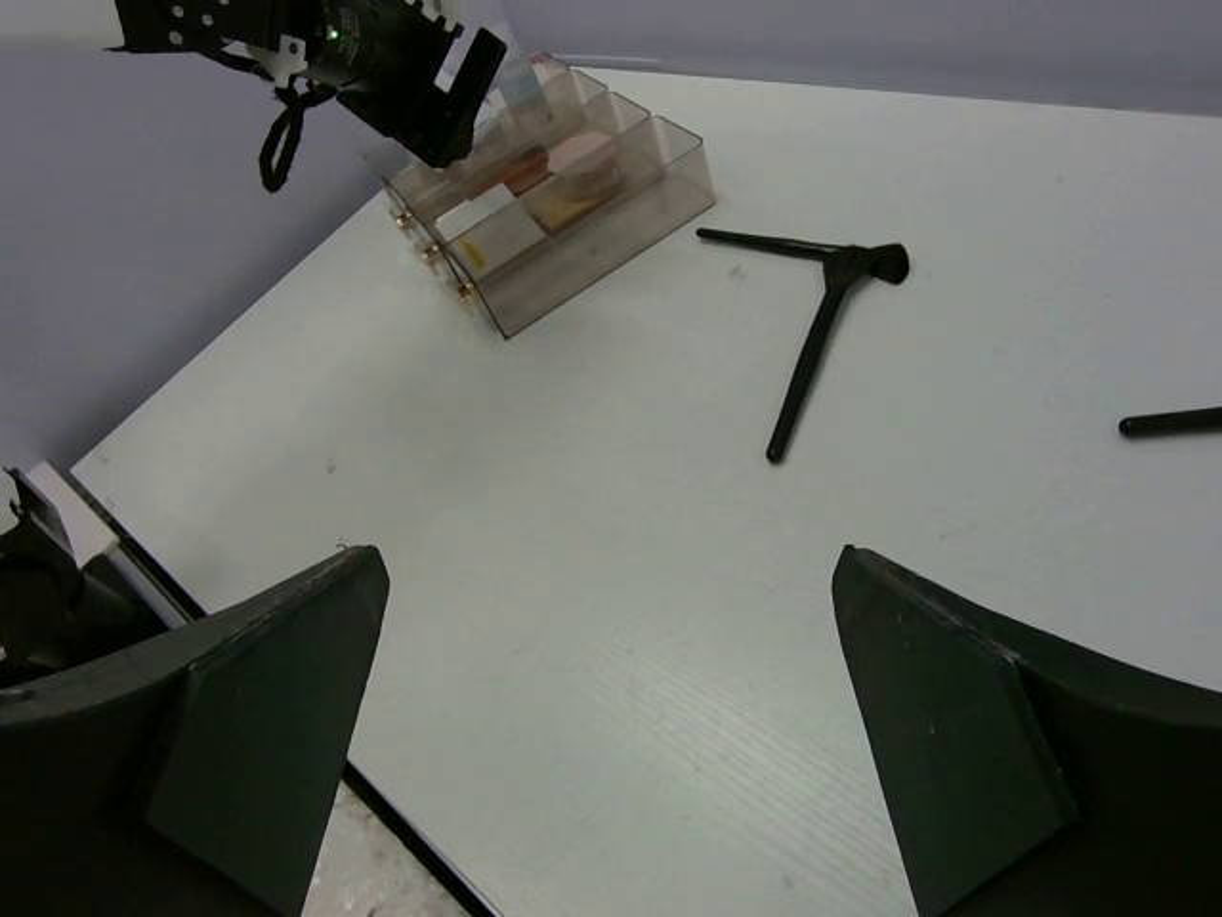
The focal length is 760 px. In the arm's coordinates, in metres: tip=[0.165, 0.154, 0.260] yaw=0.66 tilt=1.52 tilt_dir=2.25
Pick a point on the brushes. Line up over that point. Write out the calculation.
Brushes: at (812, 365)
Spot straight below the gripper: (780, 832)
Offset right in the picture ≈ 0.059 m
Offset up in the picture ≈ 0.278 m
Picture right, in the arm's axes = (cos(yaw), sin(yaw)) = (cos(0.66), sin(0.66)) = (0.790, 0.613)
Picture up, in the arm's axes = (-sin(yaw), cos(yaw)) = (-0.613, 0.790)
Move = offset right × picture right + offset up × picture up = 0.059 × (0.790, 0.613) + 0.278 × (-0.613, 0.790) = (-0.124, 0.256) m
New position = tip + move = (0.165, 0.154) + (-0.124, 0.256) = (0.041, 0.410) m
Distance to move = √((-0.124)² + 0.256²) = 0.284 m
Lined up already (within 0.02 m)? 0.284 ≥ 0.02, so no
